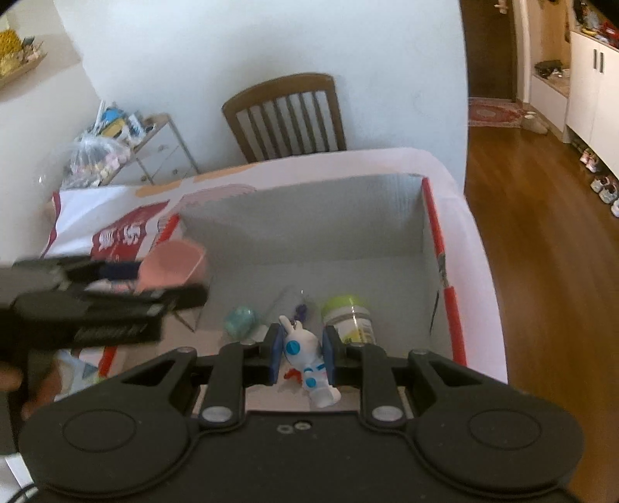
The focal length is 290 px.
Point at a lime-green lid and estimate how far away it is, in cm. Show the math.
Location: (344, 301)
Edge pixels: (321, 309), (359, 299)
Apparent size = sqrt((359 - 321)^2 + (309 - 299)^2) = 39 px
True size ≈ 3.5 cm
Distance = focal length * true size / apparent size = 290 * 3.5 / 39 = 26.0 cm
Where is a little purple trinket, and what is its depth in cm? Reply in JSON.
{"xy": [301, 310], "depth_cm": 30.4}
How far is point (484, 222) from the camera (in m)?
1.221
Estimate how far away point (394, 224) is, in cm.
28.4
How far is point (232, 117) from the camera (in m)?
1.011
